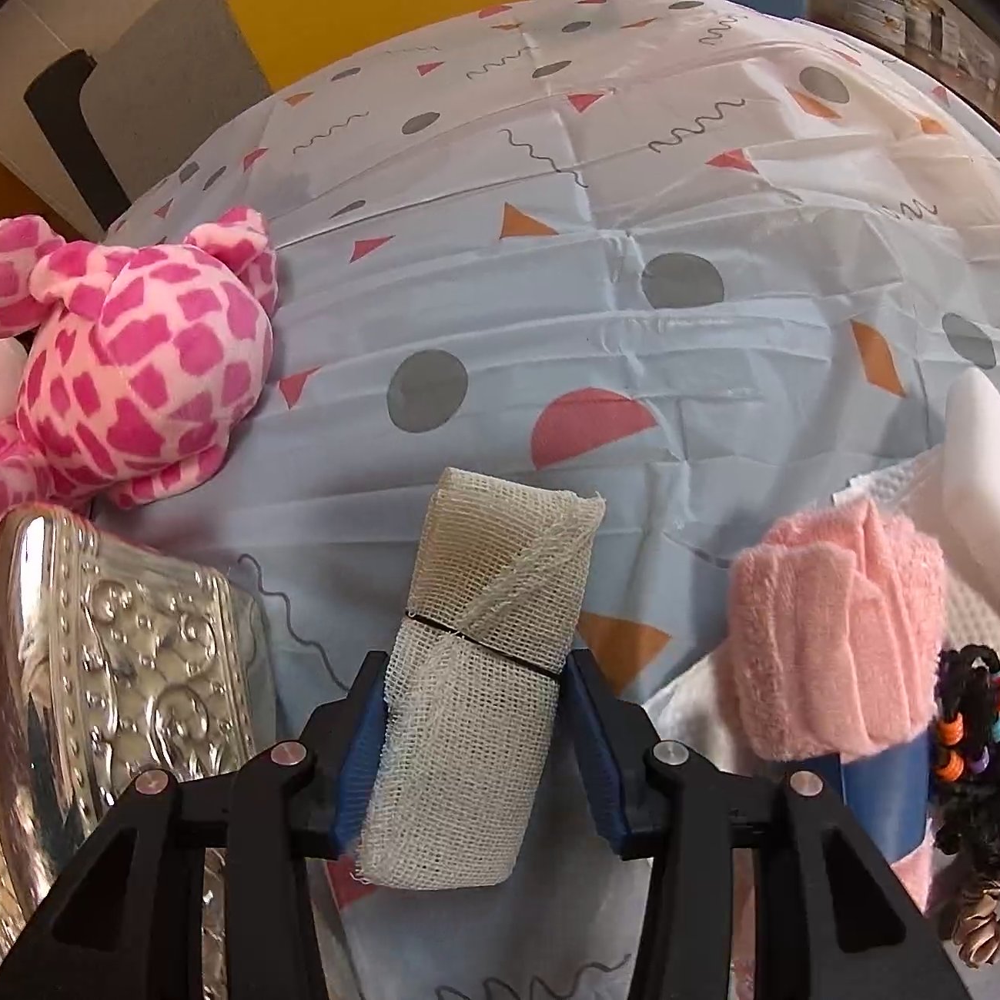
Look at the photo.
Q1. If the image were rotated by two quarter turns, would the sparkly gold tissue box at (84, 657) sit on the left or right?
A1. right

Q2. With the gripper at the image centre, which of its sides is more likely to bump the sparkly gold tissue box at (84, 657), left or right?
A2. left

